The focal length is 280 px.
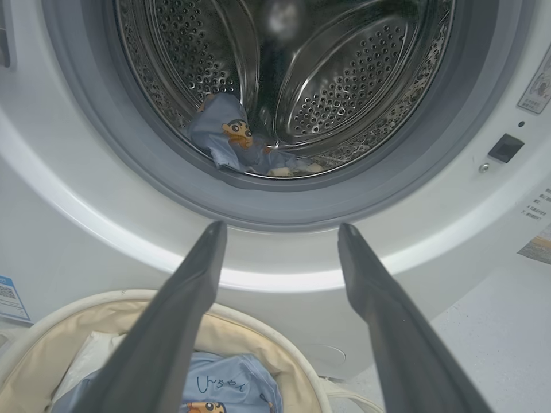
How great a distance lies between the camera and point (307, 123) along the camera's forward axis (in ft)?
1.784

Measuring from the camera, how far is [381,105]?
20.25 inches

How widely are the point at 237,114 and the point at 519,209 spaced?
11.66 inches

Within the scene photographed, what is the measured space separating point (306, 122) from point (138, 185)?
1.227 ft

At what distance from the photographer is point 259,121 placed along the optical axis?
0.537m

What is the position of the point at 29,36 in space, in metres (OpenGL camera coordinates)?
(-0.156, 0.107, -0.173)

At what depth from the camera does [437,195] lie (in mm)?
253

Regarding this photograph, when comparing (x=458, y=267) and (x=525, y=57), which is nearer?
(x=525, y=57)

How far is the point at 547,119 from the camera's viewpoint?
0.661 ft

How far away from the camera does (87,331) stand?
0.988 ft

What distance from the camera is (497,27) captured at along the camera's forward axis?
16.5 cm

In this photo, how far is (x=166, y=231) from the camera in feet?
0.931

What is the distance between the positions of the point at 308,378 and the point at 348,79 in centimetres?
46.8

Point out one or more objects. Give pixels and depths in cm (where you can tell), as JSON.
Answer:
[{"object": "steel drum", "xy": [337, 74], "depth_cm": 48.9}, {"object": "grey rubber ring", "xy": [132, 148]}]

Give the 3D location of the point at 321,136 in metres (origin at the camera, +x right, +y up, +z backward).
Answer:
(0.091, 0.142, -0.562)

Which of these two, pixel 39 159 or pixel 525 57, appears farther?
pixel 39 159

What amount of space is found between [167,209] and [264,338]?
18.0cm

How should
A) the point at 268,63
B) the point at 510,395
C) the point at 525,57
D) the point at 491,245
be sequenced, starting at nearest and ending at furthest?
the point at 525,57 → the point at 491,245 → the point at 268,63 → the point at 510,395
